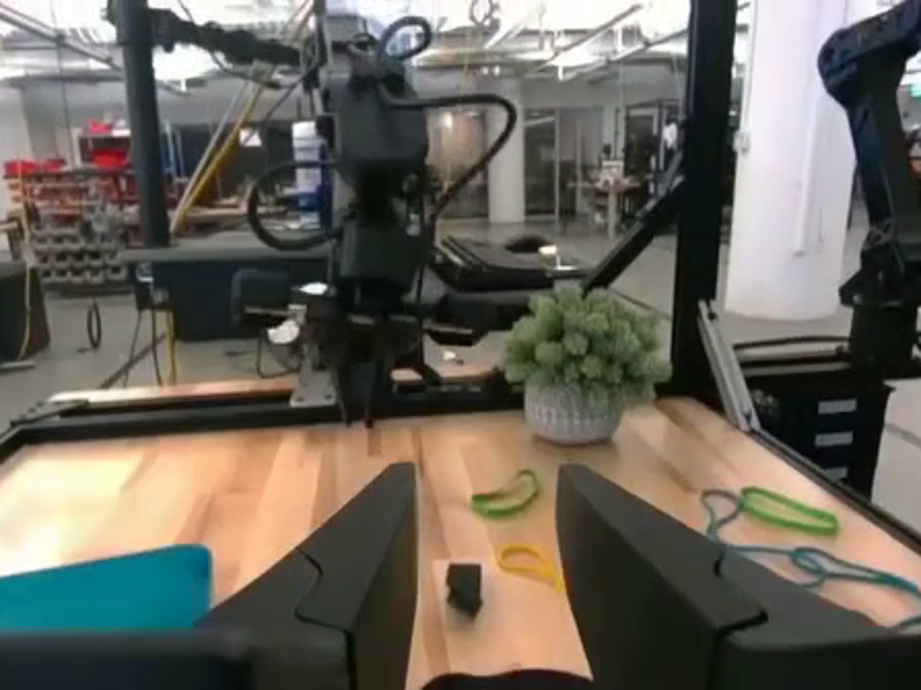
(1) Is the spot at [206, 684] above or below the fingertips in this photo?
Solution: below
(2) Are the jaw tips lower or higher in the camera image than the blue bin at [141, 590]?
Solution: higher
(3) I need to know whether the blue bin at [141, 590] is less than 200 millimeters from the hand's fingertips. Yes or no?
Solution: no
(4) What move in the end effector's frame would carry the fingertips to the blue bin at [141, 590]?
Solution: left 166 millimeters, down 175 millimeters, forward 201 millimeters
